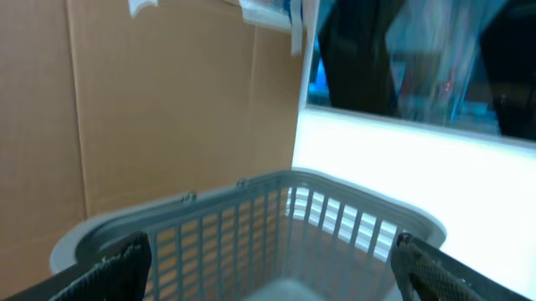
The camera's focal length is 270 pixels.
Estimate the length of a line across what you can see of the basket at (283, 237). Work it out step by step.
True span ≈ 44.7 cm
Opposite edges: (65, 235), (445, 235)
Apparent span = 445 - 65 = 380 px
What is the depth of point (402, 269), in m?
0.088
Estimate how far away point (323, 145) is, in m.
0.833
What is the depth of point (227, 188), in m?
0.445
